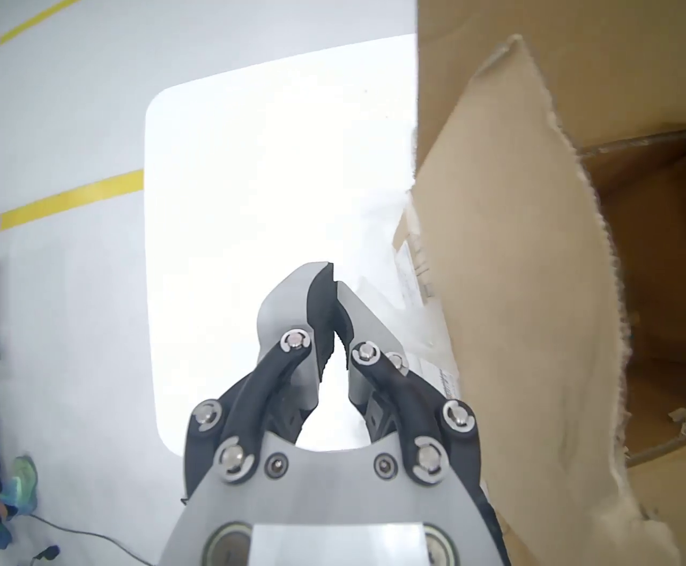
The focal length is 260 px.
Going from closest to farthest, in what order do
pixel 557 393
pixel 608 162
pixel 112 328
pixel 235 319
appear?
pixel 557 393 → pixel 608 162 → pixel 235 319 → pixel 112 328

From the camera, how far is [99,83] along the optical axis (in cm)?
118.2

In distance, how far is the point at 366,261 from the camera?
0.35 m

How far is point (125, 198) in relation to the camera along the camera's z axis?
3.599ft

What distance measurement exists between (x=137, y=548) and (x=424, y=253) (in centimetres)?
157.4

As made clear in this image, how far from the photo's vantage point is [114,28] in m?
1.22

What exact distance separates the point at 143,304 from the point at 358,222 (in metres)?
1.07

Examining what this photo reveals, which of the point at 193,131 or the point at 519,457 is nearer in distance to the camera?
the point at 519,457

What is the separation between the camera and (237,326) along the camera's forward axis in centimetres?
36.4

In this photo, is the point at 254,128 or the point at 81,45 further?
the point at 81,45

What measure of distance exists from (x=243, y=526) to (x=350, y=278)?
310mm

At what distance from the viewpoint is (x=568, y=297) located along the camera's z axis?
0.256ft

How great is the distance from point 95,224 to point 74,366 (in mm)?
624

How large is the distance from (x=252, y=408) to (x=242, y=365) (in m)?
0.31

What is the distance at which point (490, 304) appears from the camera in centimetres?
12.4

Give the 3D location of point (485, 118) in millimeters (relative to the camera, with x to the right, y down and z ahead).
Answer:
(60, -66, 97)

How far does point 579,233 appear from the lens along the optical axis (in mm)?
70

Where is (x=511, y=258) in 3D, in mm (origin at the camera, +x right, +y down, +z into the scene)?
(72, -11, 102)

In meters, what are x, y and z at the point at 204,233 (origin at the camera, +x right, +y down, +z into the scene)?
(-0.195, -0.078, 0.382)

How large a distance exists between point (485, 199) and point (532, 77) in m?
0.05

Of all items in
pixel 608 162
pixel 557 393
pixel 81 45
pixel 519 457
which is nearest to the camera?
pixel 557 393

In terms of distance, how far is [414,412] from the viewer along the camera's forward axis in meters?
0.07

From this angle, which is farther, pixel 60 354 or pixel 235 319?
pixel 60 354
